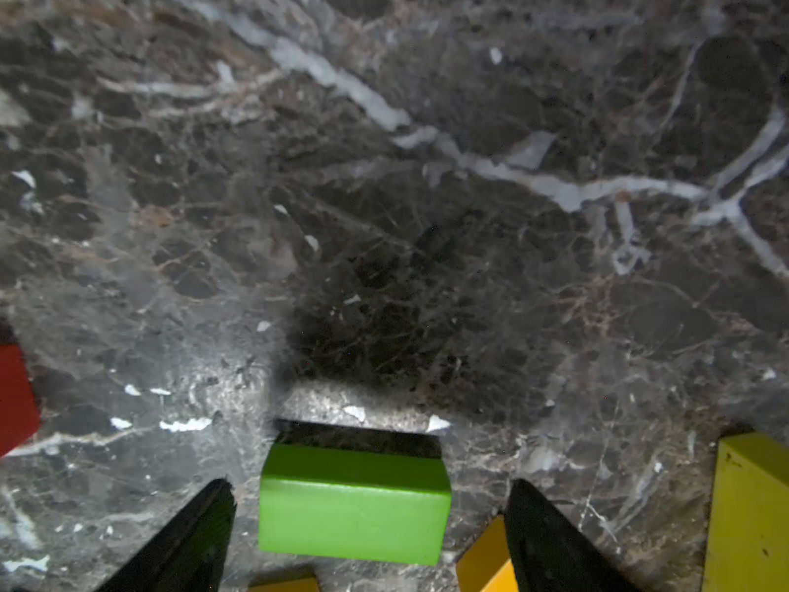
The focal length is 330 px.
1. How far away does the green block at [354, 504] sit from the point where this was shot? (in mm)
I'd estimate 105 mm.
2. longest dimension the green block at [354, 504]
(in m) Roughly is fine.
Probably 0.06 m.
